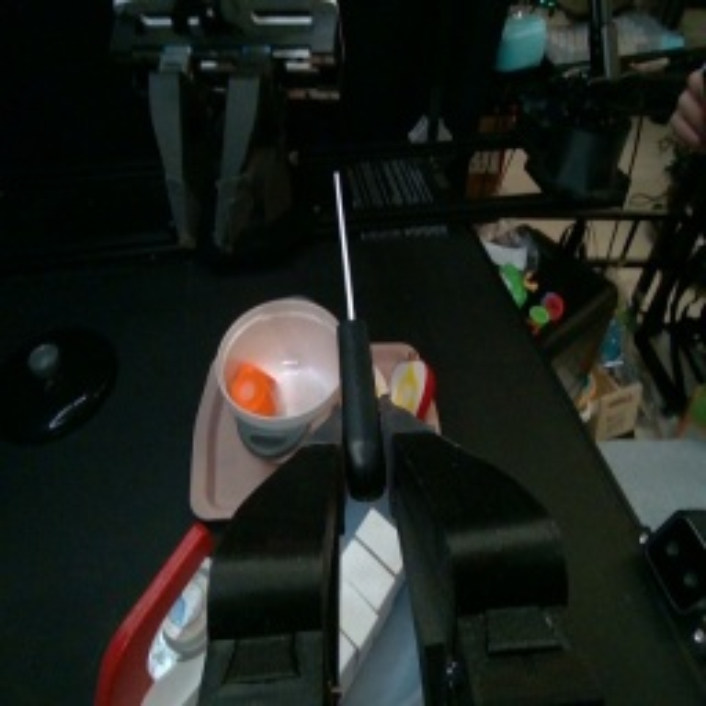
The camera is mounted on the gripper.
- Depth estimate for the spot at pixel (6, 313), please.
- 45.4 centimetres
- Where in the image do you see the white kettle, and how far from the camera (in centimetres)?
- can't see any white kettle
- Where in the image can you see a pink cup?
- (279, 390)
